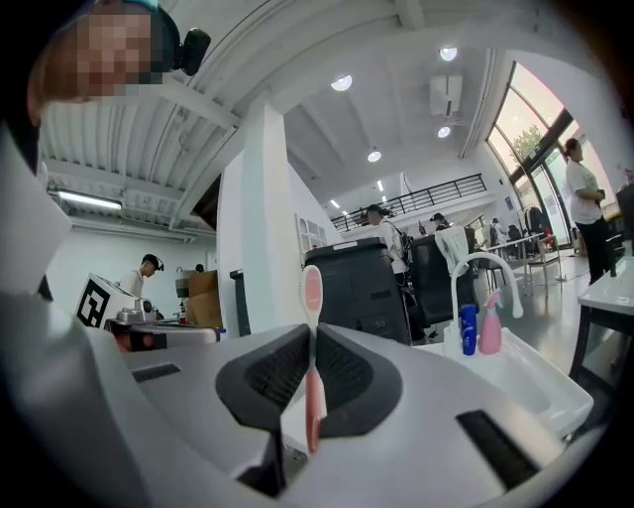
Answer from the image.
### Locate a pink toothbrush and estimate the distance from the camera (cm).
(311, 297), 11 centimeters

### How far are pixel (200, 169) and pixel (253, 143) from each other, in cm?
128 centimeters.

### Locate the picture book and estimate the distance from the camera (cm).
Picture book not found.

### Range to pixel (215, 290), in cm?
134 centimeters.

